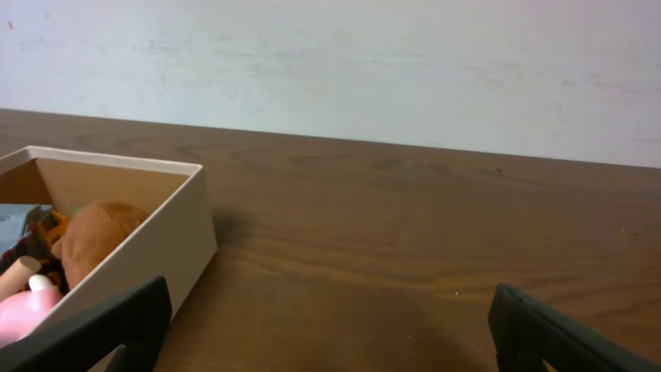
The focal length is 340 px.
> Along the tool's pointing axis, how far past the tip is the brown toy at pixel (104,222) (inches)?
About 5.4 in.
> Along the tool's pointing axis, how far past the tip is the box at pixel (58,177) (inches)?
About 9.1 in.
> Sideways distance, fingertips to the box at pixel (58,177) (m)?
Left: 0.270 m.
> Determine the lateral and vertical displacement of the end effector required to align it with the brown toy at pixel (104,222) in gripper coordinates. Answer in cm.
Left: 16.4 cm; down: 5.5 cm.
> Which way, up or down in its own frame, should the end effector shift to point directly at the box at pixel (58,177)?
Down.
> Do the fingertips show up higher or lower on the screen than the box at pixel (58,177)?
Lower.
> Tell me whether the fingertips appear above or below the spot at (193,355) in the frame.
Above.
